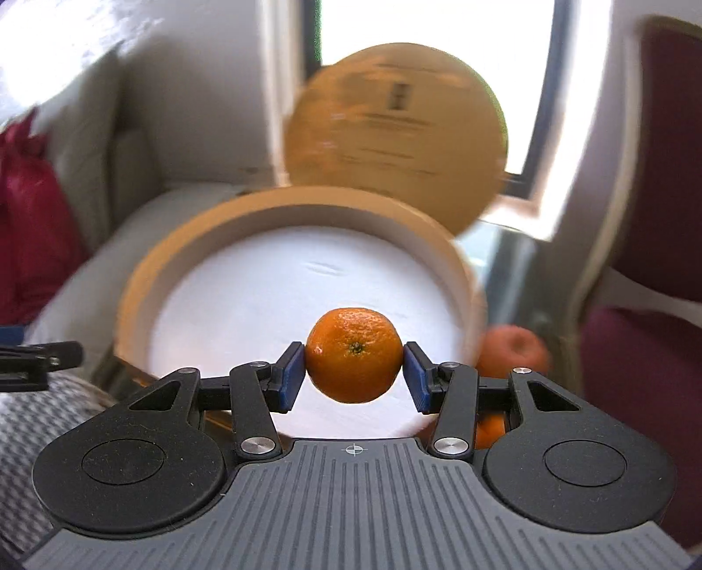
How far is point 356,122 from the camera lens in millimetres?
448

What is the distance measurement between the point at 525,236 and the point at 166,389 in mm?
602

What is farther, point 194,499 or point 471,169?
point 471,169

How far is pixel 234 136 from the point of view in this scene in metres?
0.549

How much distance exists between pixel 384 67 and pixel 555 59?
0.965 feet

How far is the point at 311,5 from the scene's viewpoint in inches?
17.10

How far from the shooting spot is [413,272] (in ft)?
1.340

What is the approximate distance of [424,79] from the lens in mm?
414

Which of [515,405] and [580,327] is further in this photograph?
[580,327]

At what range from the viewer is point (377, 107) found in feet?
1.433

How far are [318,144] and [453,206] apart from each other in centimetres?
22.3

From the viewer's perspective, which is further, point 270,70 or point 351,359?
point 270,70

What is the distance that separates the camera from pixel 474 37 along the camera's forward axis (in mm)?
421

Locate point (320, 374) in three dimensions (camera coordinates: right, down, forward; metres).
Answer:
(-0.015, 0.034, 0.121)

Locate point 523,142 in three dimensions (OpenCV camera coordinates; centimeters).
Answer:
(30.7, -26.6, 52.0)

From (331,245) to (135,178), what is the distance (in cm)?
52.5

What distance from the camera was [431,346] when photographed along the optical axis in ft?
1.087

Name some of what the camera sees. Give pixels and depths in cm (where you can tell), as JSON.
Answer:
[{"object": "reddish apple", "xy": [513, 355], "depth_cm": 25.8}, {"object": "mandarin", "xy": [353, 355], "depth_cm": 11.8}, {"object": "maroon upholstered chair", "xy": [650, 360]}, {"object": "glass tabletop", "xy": [496, 259]}]
